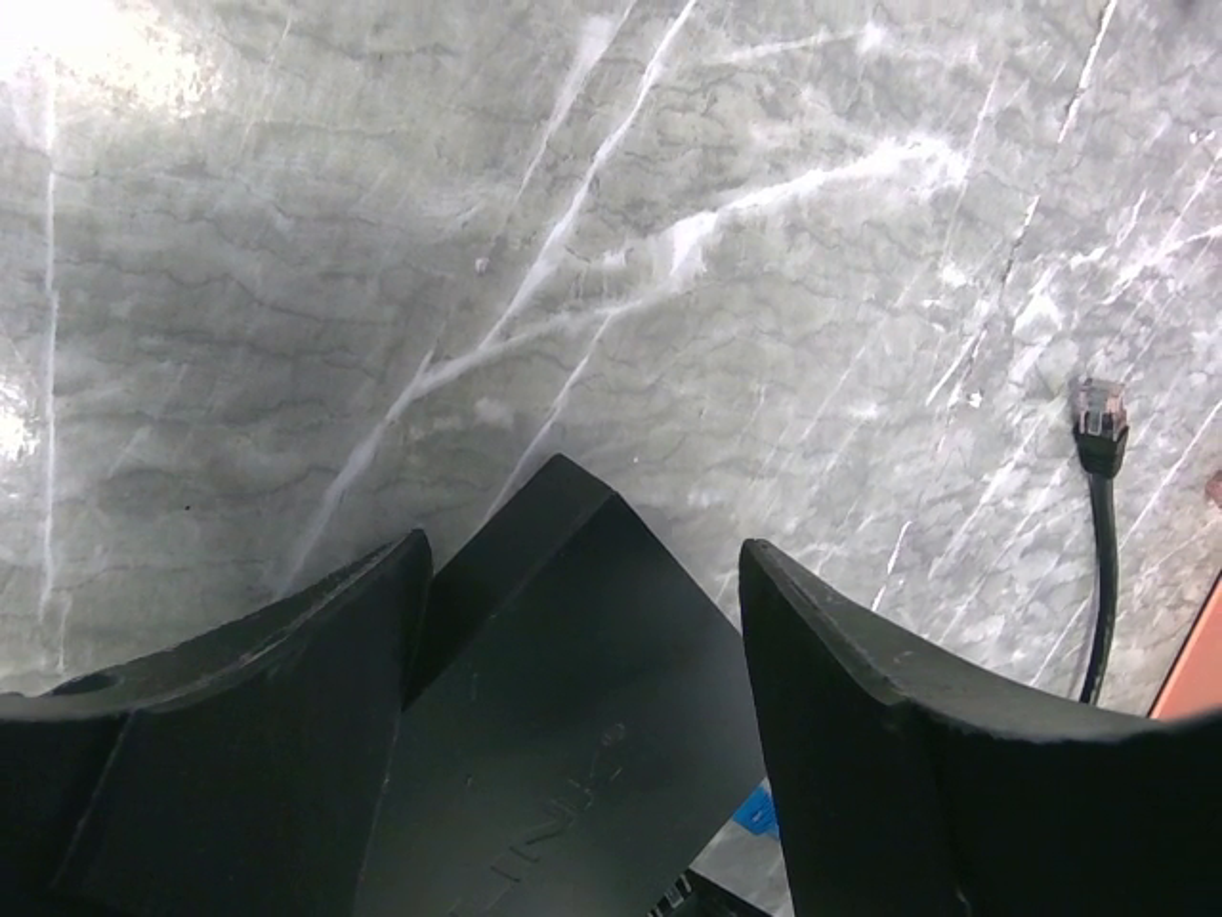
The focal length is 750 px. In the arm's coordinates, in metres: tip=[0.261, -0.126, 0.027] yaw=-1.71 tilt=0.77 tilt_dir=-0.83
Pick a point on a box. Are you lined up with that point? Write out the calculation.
Box: at (573, 744)
Where the gripper would land, going straight down: (578, 552)
Gap right in the image ≈ -0.004 m
Gap up in the image ≈ -0.041 m
Image right, in the arm's axes = (cos(yaw), sin(yaw)) = (cos(-1.71), sin(-1.71)) = (-0.139, -0.990)
Image up, in the arm's axes = (-sin(yaw), cos(yaw)) = (0.990, -0.139)
Move = gap right * image right + gap up * image up = -0.004 * (-0.139, -0.990) + (-0.041) * (0.990, -0.139) = (-0.040, 0.010) m
Goal = tip + move = (0.261, -0.126) + (-0.040, 0.010) = (0.221, -0.116) m
Length of the move = sqrt((-0.040)^2 + 0.010^2) = 0.041 m
Lined up (within 0.02 m)? 0.041 >= 0.02, so no
